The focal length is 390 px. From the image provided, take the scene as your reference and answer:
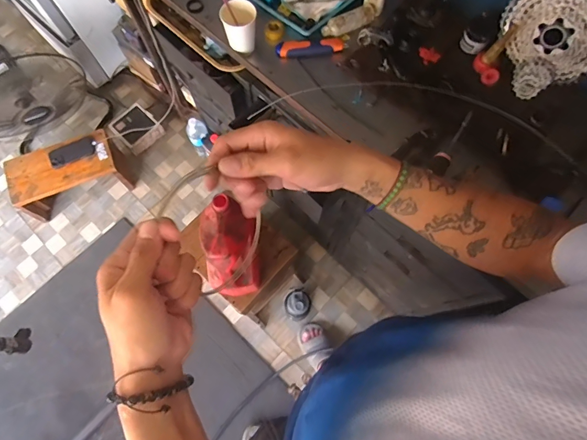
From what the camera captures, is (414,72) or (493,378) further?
(414,72)

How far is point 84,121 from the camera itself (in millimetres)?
1783

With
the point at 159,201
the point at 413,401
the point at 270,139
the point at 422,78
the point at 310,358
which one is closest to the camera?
the point at 413,401

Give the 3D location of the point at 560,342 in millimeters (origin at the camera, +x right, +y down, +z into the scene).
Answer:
(171, 79, 260)

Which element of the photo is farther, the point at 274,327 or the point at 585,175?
the point at 274,327

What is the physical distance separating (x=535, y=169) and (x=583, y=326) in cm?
55.7

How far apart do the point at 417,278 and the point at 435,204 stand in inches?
30.10

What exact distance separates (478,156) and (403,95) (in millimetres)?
186

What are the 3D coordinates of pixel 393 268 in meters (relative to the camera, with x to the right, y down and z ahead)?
(0.299, 0.145, 1.186)

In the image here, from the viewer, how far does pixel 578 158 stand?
2.391 feet

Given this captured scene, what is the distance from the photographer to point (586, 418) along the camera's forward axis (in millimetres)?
215

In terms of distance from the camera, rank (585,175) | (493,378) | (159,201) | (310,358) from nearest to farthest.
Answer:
1. (493,378)
2. (585,175)
3. (310,358)
4. (159,201)

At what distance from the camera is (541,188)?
0.727m

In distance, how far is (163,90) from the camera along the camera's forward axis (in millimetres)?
1769

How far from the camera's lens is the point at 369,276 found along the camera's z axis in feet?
4.617

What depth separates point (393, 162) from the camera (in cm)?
39.4

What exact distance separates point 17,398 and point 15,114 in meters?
1.080

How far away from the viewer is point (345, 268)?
1.552m

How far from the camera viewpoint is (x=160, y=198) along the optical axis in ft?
5.474

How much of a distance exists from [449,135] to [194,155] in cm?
124.9

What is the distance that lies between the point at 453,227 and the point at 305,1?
65.0 centimetres

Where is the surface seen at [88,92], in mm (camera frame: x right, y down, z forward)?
(-967, -601, 1763)

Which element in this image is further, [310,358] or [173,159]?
[173,159]
